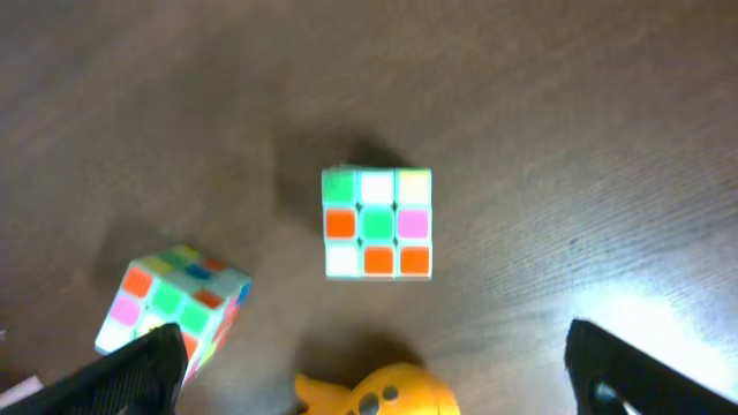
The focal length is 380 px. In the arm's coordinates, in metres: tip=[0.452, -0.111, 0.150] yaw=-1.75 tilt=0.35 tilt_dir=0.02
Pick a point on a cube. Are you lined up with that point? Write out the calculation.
Cube: at (377, 212)
Spot straight below the gripper: (380, 255)
Error right in the picture ~ -0.002 m
Error up in the picture ~ 0.023 m
Picture right, in the arm's axes = (cos(yaw), sin(yaw)) = (cos(-1.75), sin(-1.75)) = (-0.178, -0.984)
Picture up, in the arm's axes = (-sin(yaw), cos(yaw)) = (0.984, -0.178)
Move = error right * picture right + error up * picture up = -0.002 * (-0.178, -0.984) + 0.023 * (0.984, -0.178) = (0.023, -0.002) m
Goal = tip + move = (0.452, -0.111) + (0.023, -0.002) = (0.475, -0.113) m
Distance to move = sqrt(0.023**2 + (-0.002)**2) = 0.023 m
Lined up (within 0.02 m)? 0.023 >= 0.02, so no
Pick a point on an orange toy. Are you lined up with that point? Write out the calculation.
Orange toy: at (400, 390)
Spot straight below the gripper: (380, 255)
Error right in the picture ~ 0.011 m
Error up in the picture ~ -0.079 m
Picture right, in the arm's axes = (cos(yaw), sin(yaw)) = (cos(-1.75), sin(-1.75)) = (-0.178, -0.984)
Picture up, in the arm's axes = (-sin(yaw), cos(yaw)) = (0.984, -0.178)
Move = error right * picture right + error up * picture up = 0.011 * (-0.178, -0.984) + (-0.079) * (0.984, -0.178) = (-0.080, 0.003) m
Goal = tip + move = (0.452, -0.111) + (-0.080, 0.003) = (0.372, -0.108) m
Distance to move = sqrt((-0.080)**2 + 0.003**2) = 0.080 m
Lined up (within 0.02 m)? 0.080 >= 0.02, so no
